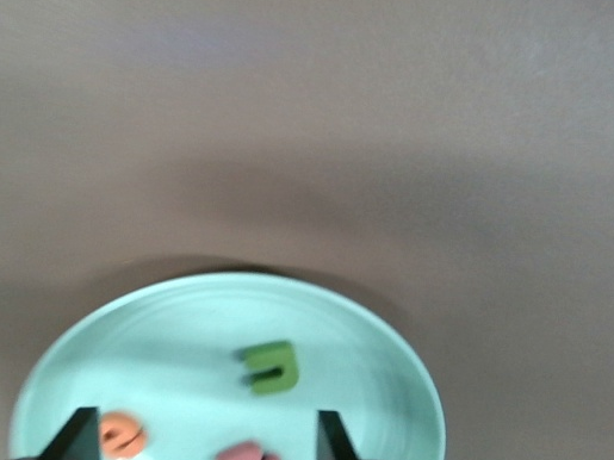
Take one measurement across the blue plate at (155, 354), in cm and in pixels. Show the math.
Real size ≈ 18.8 cm
Opposite edges: (16, 408), (440, 408)
Size in the image = 440 - 16 = 424 px
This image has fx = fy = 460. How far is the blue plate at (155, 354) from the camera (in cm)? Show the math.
Distance = focal length * real size / size in the image = 460 * 18.8 / 424 = 20.4 cm
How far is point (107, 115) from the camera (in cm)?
18.3
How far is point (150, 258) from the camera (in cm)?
20.5
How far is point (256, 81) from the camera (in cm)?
18.0
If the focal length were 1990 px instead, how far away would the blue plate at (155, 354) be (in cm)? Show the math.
Distance = focal length * real size / size in the image = 1990 * 18.8 / 424 = 88.2 cm
